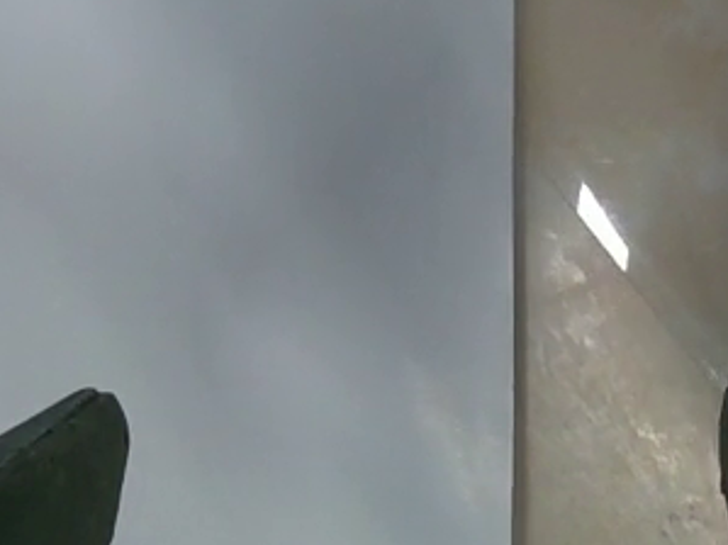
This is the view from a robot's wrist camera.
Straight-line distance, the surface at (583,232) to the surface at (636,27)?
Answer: About 3.0 centimetres.
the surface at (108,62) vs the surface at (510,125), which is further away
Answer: The surface at (108,62).
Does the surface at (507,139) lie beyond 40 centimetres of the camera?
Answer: Nope.
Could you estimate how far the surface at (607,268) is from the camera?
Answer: About 15.0 centimetres.
